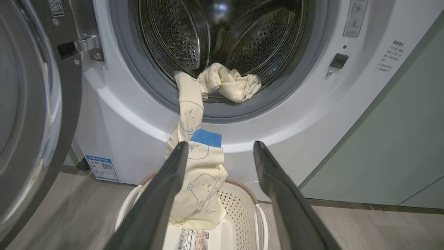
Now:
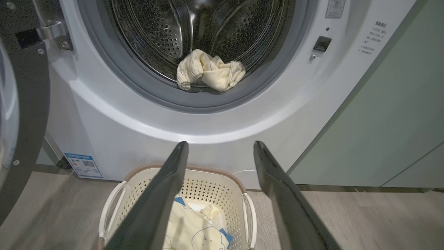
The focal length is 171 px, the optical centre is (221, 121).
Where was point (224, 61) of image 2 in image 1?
[241, 74]
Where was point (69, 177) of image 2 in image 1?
[87, 179]
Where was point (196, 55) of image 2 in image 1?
[215, 68]
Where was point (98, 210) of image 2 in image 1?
[112, 212]
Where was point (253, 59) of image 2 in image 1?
[268, 72]
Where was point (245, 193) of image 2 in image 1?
[256, 205]
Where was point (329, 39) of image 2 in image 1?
[346, 57]
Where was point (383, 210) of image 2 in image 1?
[400, 231]
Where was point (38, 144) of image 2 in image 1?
[67, 146]
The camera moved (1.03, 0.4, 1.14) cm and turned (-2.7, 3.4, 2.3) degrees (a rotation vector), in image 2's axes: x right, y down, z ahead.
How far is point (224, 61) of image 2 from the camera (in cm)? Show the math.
Same point in image 1: (241, 74)
Lens distortion: small
Without the rotation = (241, 74) rotated by (2.7, -3.4, -2.3) degrees = (229, 65)
Shift in x = 229 - 224 = 5 px, too small to triangulate
Estimated depth ≈ 36.5 cm
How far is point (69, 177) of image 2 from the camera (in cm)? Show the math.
Same point in image 1: (87, 179)
Lens distortion: too large to triangulate
Estimated depth ≈ 51.2 cm
